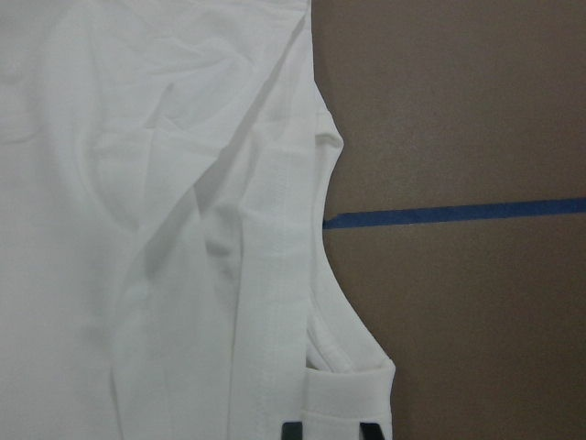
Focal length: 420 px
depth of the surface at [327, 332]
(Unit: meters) The distance between the lens and the surface at [327, 332] is 0.218 meters.
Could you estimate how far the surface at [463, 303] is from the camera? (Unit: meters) The camera depth at the surface at [463, 303] is 0.230 meters.
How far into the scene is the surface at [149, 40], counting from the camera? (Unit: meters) The distance from the camera to the surface at [149, 40] comes out to 0.340 meters.
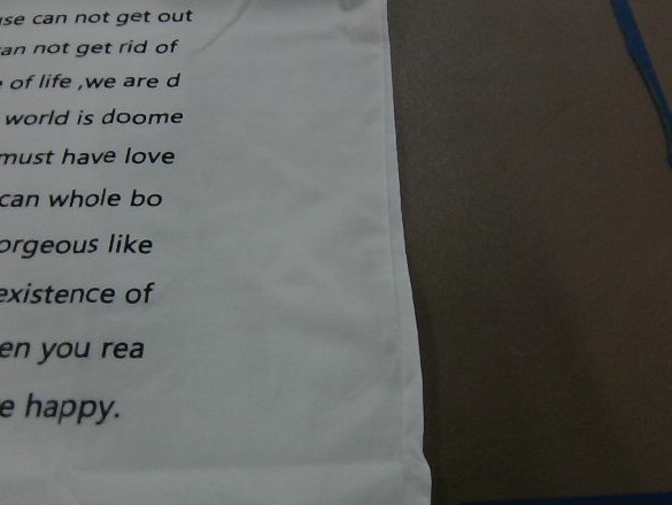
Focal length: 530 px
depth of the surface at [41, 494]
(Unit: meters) The distance between the lens and the surface at [41, 494] is 0.187 meters.
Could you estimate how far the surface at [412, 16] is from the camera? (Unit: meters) The camera depth at the surface at [412, 16] is 0.279 meters.
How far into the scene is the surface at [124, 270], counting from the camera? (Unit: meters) The distance from the camera to the surface at [124, 270] comes out to 0.221 meters.
